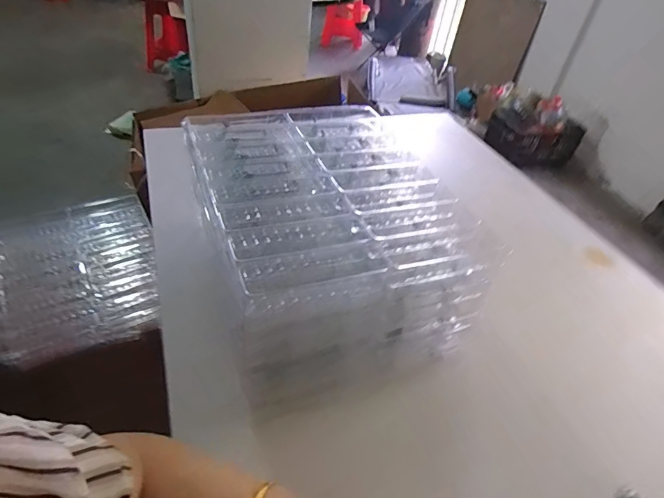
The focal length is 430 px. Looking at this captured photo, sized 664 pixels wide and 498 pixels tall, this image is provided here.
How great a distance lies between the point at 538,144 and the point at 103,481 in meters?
2.706

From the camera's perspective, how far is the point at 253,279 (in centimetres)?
48.3

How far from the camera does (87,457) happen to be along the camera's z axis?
337 mm

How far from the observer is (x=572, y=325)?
762mm

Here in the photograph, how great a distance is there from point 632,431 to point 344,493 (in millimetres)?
450

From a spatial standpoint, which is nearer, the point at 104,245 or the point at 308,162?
the point at 308,162

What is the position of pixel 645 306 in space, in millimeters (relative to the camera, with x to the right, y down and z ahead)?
(548, 101, 745)

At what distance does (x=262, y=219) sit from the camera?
56.6 cm

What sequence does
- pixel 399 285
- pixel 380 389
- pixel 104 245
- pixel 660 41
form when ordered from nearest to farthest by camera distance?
pixel 399 285 → pixel 380 389 → pixel 104 245 → pixel 660 41

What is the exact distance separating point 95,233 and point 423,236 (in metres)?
0.853

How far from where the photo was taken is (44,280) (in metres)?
0.961

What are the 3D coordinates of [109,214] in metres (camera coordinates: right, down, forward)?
(-0.560, -0.087, 1.071)

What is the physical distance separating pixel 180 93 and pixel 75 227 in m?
1.714

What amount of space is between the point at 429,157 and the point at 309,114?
64.2 cm

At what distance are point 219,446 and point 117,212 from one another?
2.422 feet

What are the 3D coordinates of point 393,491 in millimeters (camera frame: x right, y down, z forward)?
(81, 323, 567)

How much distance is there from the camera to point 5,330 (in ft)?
2.733

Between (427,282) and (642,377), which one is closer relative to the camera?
(427,282)

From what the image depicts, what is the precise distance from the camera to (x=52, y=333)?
81.7cm

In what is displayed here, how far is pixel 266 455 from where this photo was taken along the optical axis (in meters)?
0.554

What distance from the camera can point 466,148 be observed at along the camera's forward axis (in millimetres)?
1271

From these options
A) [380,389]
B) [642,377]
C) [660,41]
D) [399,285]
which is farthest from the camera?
[660,41]

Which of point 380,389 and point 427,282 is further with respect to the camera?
point 380,389
